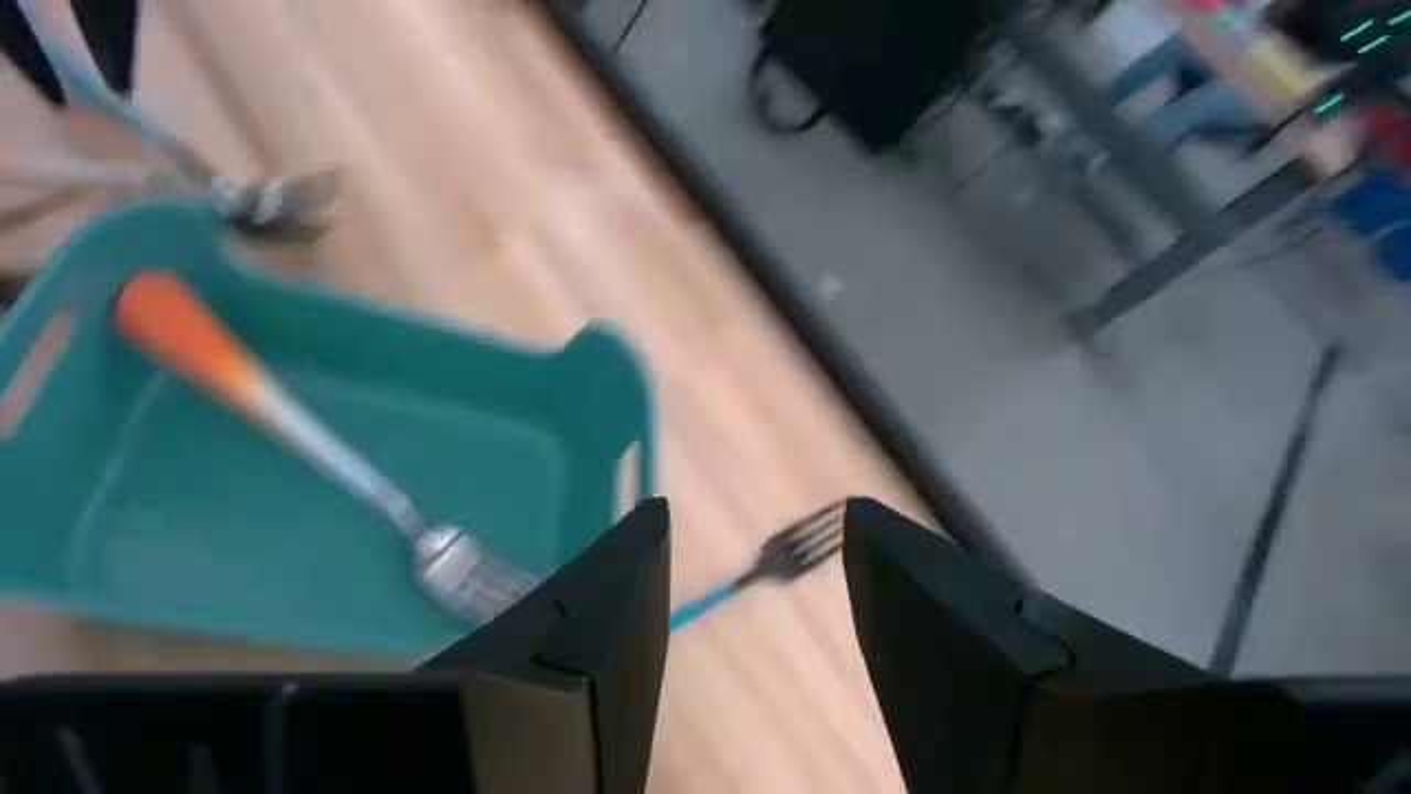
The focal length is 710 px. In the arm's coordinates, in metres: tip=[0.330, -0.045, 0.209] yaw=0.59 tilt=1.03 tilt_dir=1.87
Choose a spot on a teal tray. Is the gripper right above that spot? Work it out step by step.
Teal tray: at (173, 530)
Spot straight below the gripper: (484, 742)
Offset right in the image ≈ -0.126 m
Offset up in the image ≈ 0.062 m
Image right, in the arm's axes = (cos(yaw), sin(yaw)) = (cos(0.59), sin(0.59)) = (0.831, 0.556)
Image up, in the arm's axes = (-sin(yaw), cos(yaw)) = (-0.556, 0.831)
Move = offset right · image right + offset up · image up = -0.126 · (0.831, 0.556) + 0.062 · (-0.556, 0.831) = (-0.139, -0.019) m
Target = tip + move = (0.330, -0.045) + (-0.139, -0.019) = (0.191, -0.064) m
Length of the move = √((-0.139)² + (-0.019)²) = 0.140 m
Lined up (within 0.02 m)? 0.140 ≥ 0.02, so no
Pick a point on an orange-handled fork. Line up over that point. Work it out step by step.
Orange-handled fork: at (168, 323)
Spot straight below the gripper: (484, 742)
Offset right in the image ≈ -0.145 m
Offset up in the image ≈ 0.122 m
Image right, in the arm's axes = (cos(yaw), sin(yaw)) = (cos(0.59), sin(0.59)) = (0.831, 0.556)
Image up, in the arm's axes = (-sin(yaw), cos(yaw)) = (-0.556, 0.831)
Move = offset right · image right + offset up · image up = -0.145 · (0.831, 0.556) + 0.122 · (-0.556, 0.831) = (-0.188, 0.021) m
Target = tip + move = (0.330, -0.045) + (-0.188, 0.021) = (0.142, -0.024) m
Length of the move = √((-0.188)² + 0.021²) = 0.189 m
Lined up before the move (within 0.02 m)? 0.189 ≥ 0.02, so no
